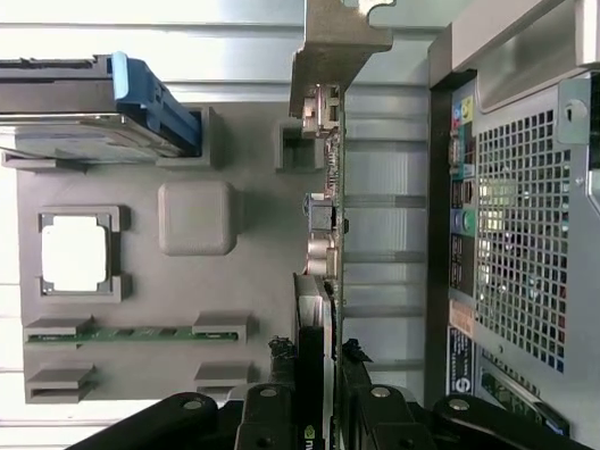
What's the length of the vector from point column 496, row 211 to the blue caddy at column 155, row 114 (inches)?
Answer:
7.2
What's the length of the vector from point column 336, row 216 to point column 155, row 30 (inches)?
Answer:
9.4
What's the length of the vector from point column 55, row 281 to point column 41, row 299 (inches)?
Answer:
0.7
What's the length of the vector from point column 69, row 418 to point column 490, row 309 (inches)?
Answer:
11.7
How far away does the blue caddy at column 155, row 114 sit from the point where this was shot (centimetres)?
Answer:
18.4
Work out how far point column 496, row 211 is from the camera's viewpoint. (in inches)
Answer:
9.6
